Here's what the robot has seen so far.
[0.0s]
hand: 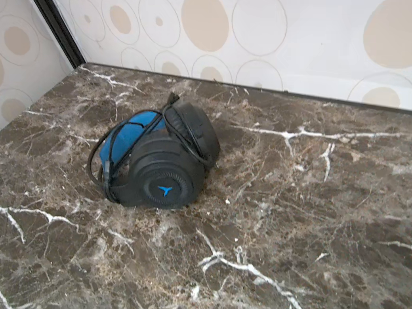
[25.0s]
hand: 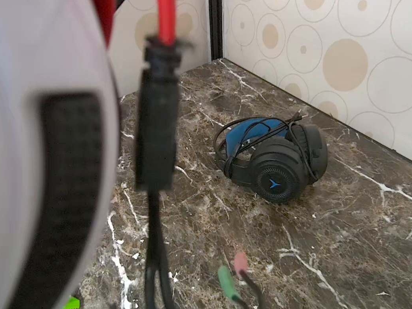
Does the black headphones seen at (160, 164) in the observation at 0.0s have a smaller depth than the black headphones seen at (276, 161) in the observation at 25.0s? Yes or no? yes
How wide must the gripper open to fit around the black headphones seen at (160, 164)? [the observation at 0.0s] ~16.8 cm
